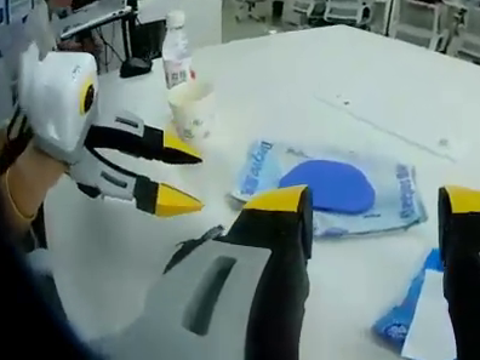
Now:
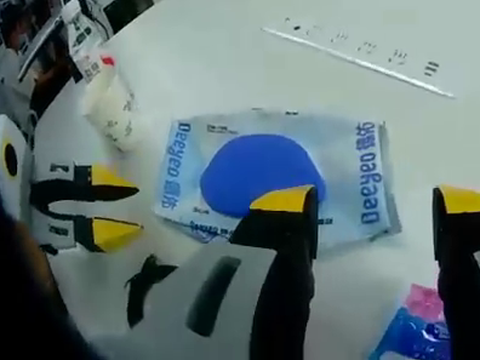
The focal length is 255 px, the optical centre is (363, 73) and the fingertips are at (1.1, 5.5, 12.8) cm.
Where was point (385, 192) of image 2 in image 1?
[416, 199]
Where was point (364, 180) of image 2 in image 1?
[403, 192]
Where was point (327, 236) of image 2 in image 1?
[375, 225]
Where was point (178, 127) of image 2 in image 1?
[261, 144]
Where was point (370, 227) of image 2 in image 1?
[406, 219]
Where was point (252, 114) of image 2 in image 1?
[323, 148]
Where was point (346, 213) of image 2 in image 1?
[389, 211]
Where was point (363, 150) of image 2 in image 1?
[401, 179]
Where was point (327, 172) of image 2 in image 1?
[378, 188]
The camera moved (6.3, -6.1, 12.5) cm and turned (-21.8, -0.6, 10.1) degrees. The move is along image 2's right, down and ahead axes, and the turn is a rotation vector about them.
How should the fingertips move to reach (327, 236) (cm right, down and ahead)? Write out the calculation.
Match in image 1: (375, 225)
Lens distortion: noticeable, but triangulation still works here
Corrected for the turn = (375, 225) rotated by (21.8, 0.6, -10.1) degrees = (391, 110)
Shift in y = 110 - 236 = -126 px
Pixels from centre = 110 - 73 = 37 px
Depth = (focal length * move down - pixels from centre * move ahead) / shift = (255 * (-6.1) - 37 * 12.5) / (-126) = (-1555.5 - 462.5) / (-126) = -2018 / (-126) = 16.0 cm
Right of the camera ≈ -2.7 cm
Down from the camera ≈ 12.1 cm
Offset = (right, down, depth) - fingertips = (-2.7, 12.1, 16.0) - (1.1, 5.5, 12.8) = (-3.8, 6.6, 3.2) cm
Is that point where the fingertips would close? no
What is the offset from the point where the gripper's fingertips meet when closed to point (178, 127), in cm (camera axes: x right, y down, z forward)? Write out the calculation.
Match in image 1: (261, 144)
Lens distortion: too large to triangulate
Depth by eye ≈ 20.7 cm
Right of the camera ≈ -19.0 cm
Down from the camera ≈ 5.6 cm
Offset = (right, down, depth) - fingertips = (-19.0, 5.6, 20.7) - (1.1, 5.5, 12.8) = (-20.1, 0.1, 7.9) cm
Is that point where the fingertips would close? no
